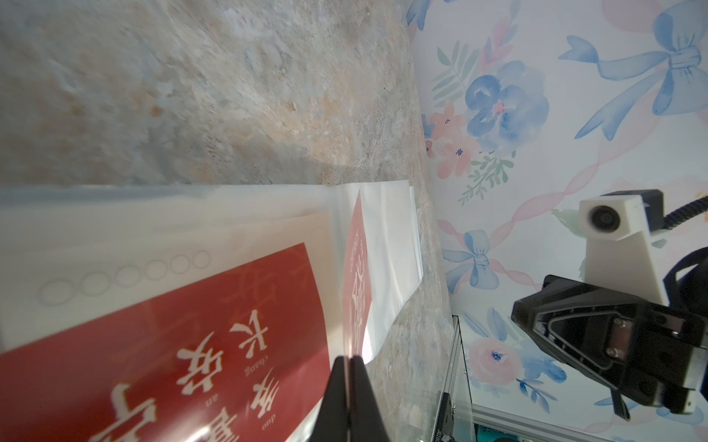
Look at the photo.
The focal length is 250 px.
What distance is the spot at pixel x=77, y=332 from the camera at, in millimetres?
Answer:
~74 mm.
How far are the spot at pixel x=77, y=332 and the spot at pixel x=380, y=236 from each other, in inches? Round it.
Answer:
~9 in.
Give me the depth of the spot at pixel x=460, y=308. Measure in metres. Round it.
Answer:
~0.65 m.
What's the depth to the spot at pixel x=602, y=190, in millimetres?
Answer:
~445 mm.
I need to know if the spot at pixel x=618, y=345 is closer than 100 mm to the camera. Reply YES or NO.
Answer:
NO.
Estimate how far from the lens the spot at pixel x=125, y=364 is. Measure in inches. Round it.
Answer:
~3 in.
